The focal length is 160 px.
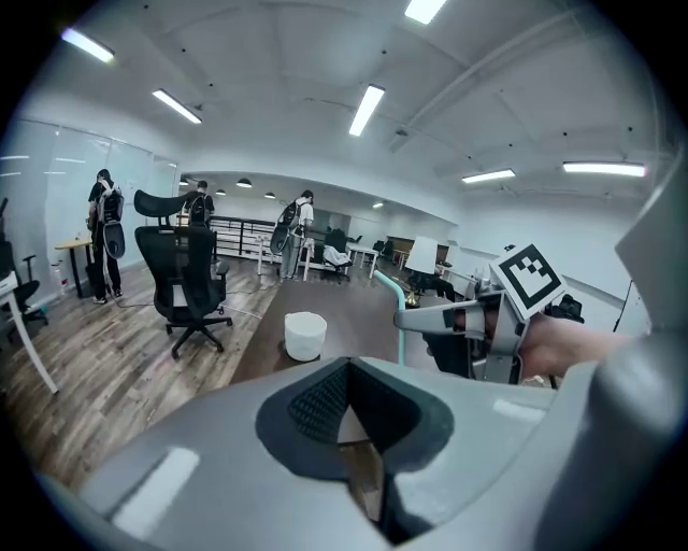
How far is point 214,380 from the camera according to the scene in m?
0.809

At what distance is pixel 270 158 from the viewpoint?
302.3cm

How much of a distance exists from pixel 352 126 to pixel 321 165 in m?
1.444

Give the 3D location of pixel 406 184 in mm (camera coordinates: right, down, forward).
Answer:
(1564, -2397, 3686)

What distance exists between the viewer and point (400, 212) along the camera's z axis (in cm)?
551.7

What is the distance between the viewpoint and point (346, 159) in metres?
3.294

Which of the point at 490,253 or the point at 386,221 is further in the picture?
the point at 386,221

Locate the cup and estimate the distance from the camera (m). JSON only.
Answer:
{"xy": [305, 336], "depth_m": 0.334}

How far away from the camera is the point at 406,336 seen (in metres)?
0.558

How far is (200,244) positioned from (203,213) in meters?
2.183

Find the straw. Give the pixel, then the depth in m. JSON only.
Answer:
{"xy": [399, 296], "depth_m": 0.225}

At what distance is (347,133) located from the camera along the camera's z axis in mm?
2988

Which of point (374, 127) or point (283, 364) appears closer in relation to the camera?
point (283, 364)

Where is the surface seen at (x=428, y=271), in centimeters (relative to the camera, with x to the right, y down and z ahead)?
(41.5, -3.1, 76.4)

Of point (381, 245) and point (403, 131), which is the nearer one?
point (403, 131)

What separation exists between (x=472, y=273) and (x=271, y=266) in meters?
4.911

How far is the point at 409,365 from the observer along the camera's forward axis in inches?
15.95

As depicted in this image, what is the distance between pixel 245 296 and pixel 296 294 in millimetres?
1676

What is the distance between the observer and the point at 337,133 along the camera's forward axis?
2960 mm
